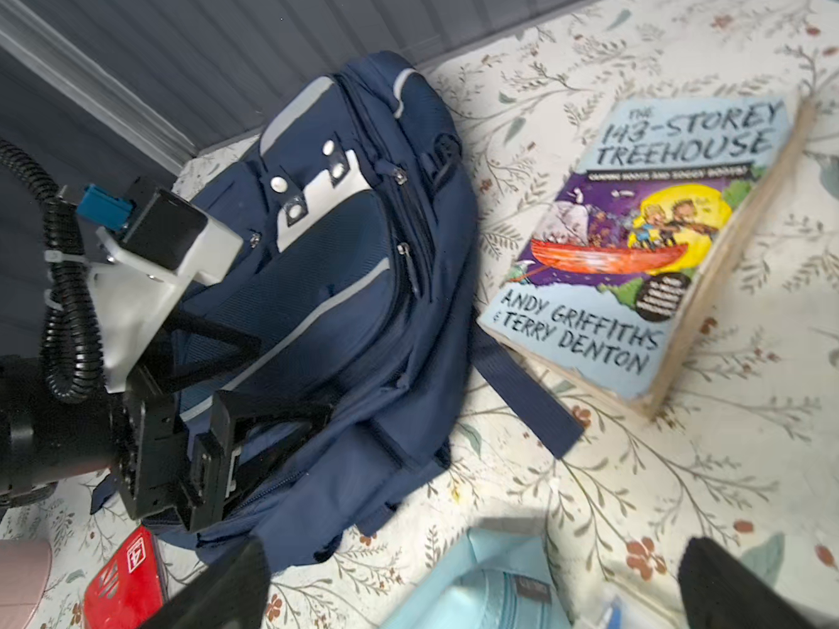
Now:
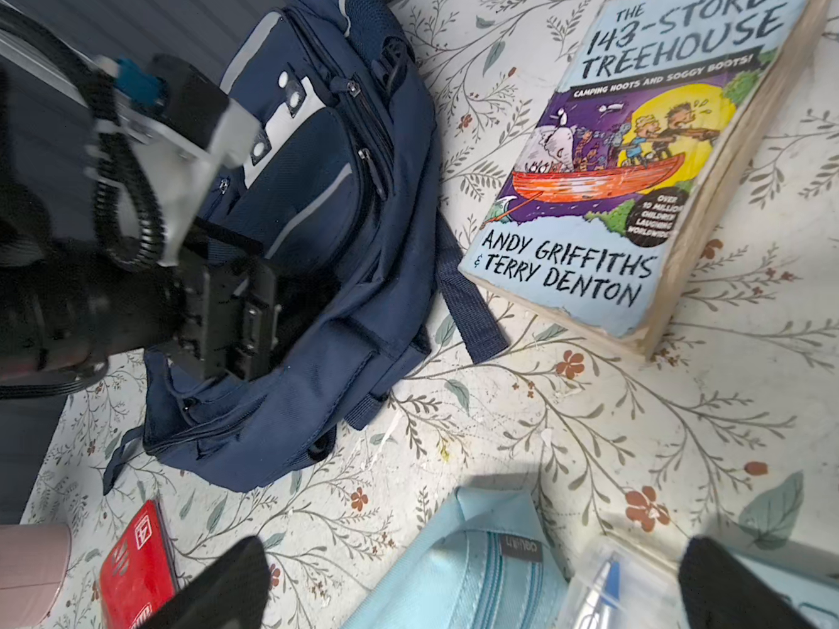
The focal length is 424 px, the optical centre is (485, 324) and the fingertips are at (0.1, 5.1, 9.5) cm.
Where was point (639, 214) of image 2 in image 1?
[646, 292]
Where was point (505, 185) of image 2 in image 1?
[524, 250]
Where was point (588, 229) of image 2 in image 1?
[600, 300]
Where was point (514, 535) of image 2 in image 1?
[526, 576]
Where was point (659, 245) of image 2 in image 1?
[664, 321]
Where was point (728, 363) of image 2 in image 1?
[720, 430]
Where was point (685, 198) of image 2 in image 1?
[688, 283]
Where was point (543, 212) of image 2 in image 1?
[559, 278]
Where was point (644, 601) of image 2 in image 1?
out of view
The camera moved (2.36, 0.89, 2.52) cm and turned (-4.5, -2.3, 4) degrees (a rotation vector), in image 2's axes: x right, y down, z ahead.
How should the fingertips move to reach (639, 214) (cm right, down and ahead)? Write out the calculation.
In image 1: (646, 292)
Lens distortion: small, but non-square pixels can throw off triangulation
Estimated depth ≈ 21.9 cm
Right of the camera ≈ 8.0 cm
Down from the camera ≈ -5.3 cm
From the fingertips = (right, down, depth) − fingertips = (8.0, -5.3, 21.9) − (0.1, 5.1, 9.5) = (7.9, -10.4, 12.4) cm
Between the fingers? no
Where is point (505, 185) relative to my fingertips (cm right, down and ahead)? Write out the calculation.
In image 1: (524, 250)
Lens distortion: small
With the camera's turn undone = (524, 250) rotated by (4.5, 2.3, -4) degrees = (535, 212)
Parallax in x = 535 − 505 = 30 px
Pixels from centre = 535 − 485 = 50 px
Depth = (focal length × move right − pixels from centre × move ahead) / parallax = (424 × 2.36 − 50 × 2.52) / 30 = (1000.64 − 126) / 30 = 874.64 / 30 = 29.2 cm
Right of the camera ≈ 1.4 cm
Down from the camera ≈ -8.9 cm
From the fingertips = (right, down, depth) − fingertips = (1.4, -8.9, 29.2) − (0.1, 5.1, 9.5) = (1.3, -14.0, 19.7) cm
Between the fingers? no
